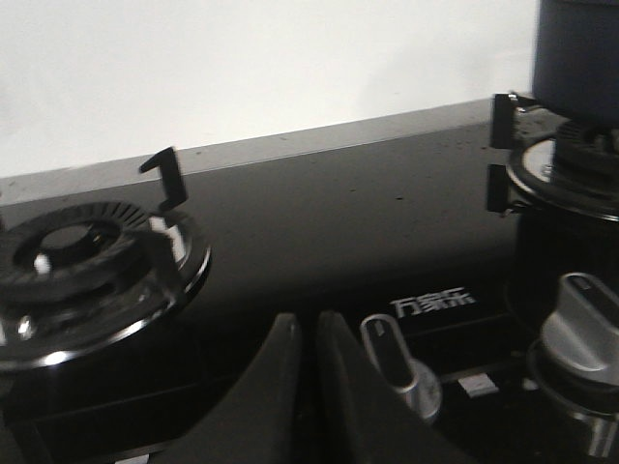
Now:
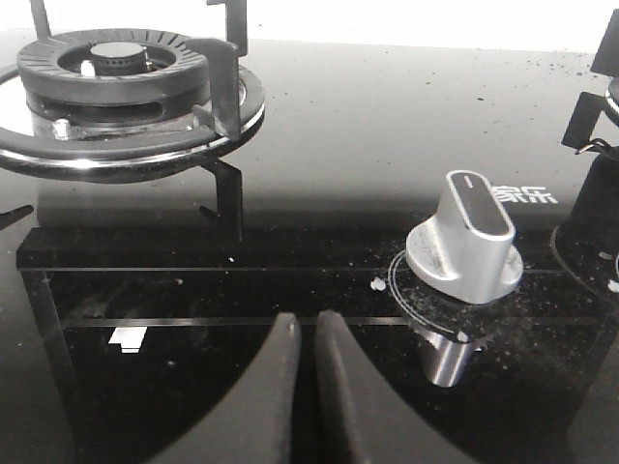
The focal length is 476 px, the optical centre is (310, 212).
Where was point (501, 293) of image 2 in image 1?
hidden
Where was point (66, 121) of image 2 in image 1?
[28, 317]
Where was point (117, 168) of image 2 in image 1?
[82, 356]
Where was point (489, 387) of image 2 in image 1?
out of view
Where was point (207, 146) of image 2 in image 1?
[160, 312]
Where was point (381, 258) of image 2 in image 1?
hidden
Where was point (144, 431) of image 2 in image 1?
out of view
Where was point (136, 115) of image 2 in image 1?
[93, 296]
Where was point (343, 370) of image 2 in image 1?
on the gripper
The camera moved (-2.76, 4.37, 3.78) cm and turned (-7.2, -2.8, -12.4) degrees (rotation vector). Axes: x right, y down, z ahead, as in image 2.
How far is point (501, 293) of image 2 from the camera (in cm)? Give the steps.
In image 1: hidden, so can't triangulate
Depth by eye: about 17.4 cm
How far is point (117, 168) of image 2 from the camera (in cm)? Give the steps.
In image 1: (82, 356)
Lens distortion: small
Corrected for the turn = (82, 356) rotated by (7.2, 2.8, 12.4) degrees = (97, 244)
Disparity in y = 244 - 168 = 76 px
Pixels from centre = 244 - 212 = 32 px
Depth = (focal length * move down - pixels from centre * move ahead) / disparity = (476 * 4.37 - 32 * 3.78) / 76 = (2080.12 - 120.96) / 76 = 1959.16 / 76 = 25.8 cm
